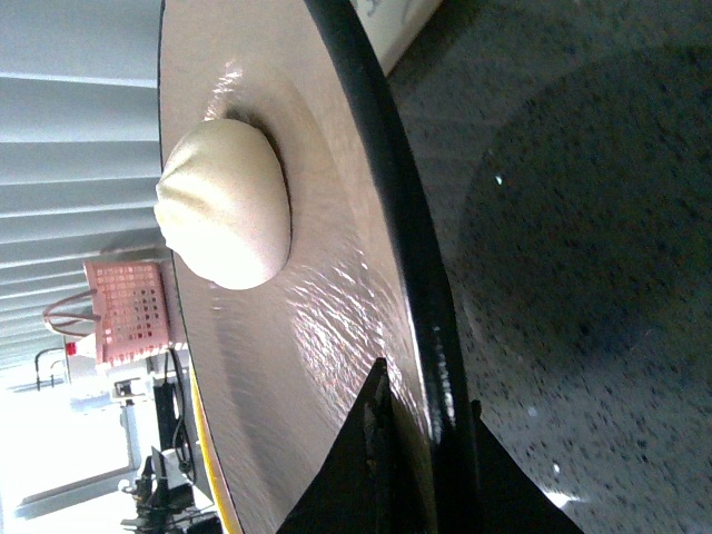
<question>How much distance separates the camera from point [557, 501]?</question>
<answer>Approximately 15.5 cm</answer>
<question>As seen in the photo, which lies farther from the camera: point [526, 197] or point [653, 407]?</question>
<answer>Point [526, 197]</answer>
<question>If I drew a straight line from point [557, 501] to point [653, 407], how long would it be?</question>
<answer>Approximately 5.3 cm</answer>
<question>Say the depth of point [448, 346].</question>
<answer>Approximately 6.0 cm</answer>
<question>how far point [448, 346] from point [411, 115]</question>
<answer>Approximately 17.9 cm</answer>
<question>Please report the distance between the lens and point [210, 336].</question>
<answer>Approximately 24.3 cm</answer>
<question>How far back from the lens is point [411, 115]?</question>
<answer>Approximately 21.6 cm</answer>
